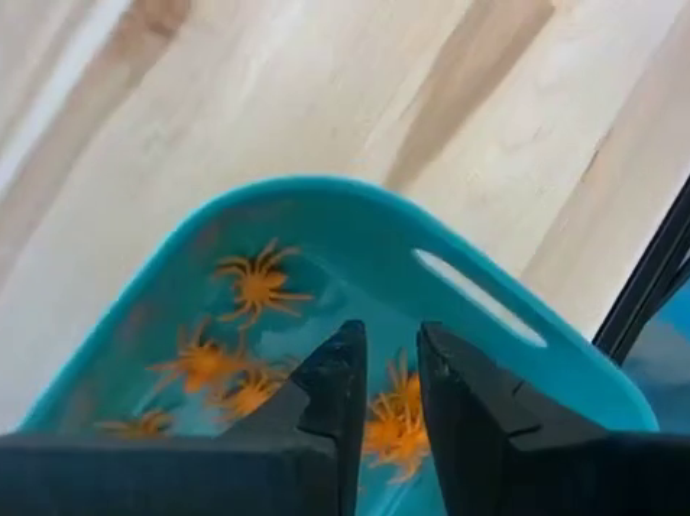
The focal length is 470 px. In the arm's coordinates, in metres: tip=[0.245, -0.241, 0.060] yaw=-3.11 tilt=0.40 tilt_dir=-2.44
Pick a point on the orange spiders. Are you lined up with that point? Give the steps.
Orange spiders: pixel (255, 282)
Where the gripper would land: (325, 298)
Offset right in the image ≈ -0.025 m
Offset up in the image ≈ 0.007 m
Image right, in the arm's axes = (cos(yaw), sin(yaw)) = (cos(-3.11), sin(-3.11)) = (-1.000, -0.032)
Image up, in the arm's axes = (-sin(yaw), cos(yaw)) = (0.032, -1.000)
Move = offset right · image right + offset up · image up = -0.025 · (-1.000, -0.032) + 0.007 · (0.032, -1.000) = (0.025, -0.006) m
Target = tip + move = (0.245, -0.241) + (0.025, -0.006) = (0.270, -0.247) m
Distance to move = √(0.025² + (-0.006)²) = 0.026 m
Lined up (within 0.02 m)? 0.026 ≥ 0.02, so no
